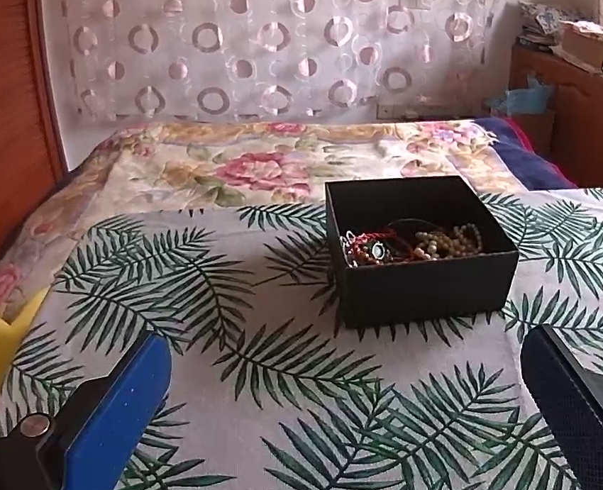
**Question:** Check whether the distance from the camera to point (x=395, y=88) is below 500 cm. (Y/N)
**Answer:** Y

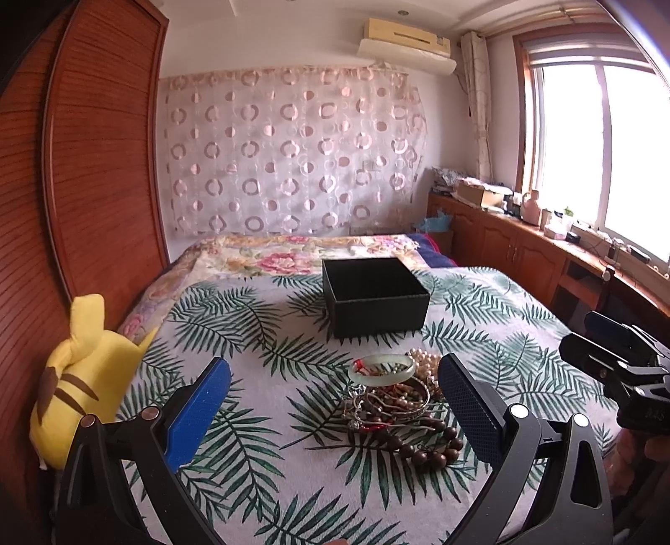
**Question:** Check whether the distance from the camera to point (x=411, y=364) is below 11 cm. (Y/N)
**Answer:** N

